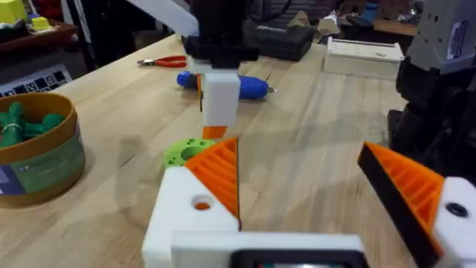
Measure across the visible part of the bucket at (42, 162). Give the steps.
Actual span ≈ 15.4 cm
Edges: (42, 93), (42, 201)
Apparent span = 201 - 93 = 108 px
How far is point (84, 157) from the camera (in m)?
0.396
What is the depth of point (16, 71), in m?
2.645
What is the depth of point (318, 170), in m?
0.417
